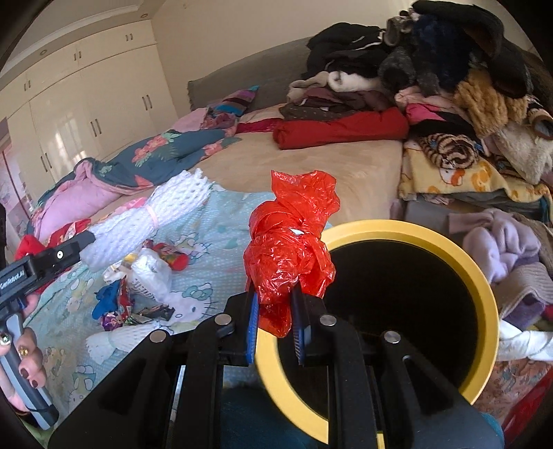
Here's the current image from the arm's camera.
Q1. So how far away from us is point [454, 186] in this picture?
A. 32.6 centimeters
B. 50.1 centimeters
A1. B. 50.1 centimeters

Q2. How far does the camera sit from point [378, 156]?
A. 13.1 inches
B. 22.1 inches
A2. B. 22.1 inches

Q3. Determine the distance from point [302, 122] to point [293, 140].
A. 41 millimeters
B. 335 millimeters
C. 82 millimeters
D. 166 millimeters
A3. C. 82 millimeters

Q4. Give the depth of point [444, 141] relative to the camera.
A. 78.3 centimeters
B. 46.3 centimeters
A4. B. 46.3 centimeters

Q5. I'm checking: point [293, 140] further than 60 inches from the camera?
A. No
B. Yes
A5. A. No

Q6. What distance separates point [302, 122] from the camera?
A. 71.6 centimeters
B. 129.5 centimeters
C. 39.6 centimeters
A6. A. 71.6 centimeters

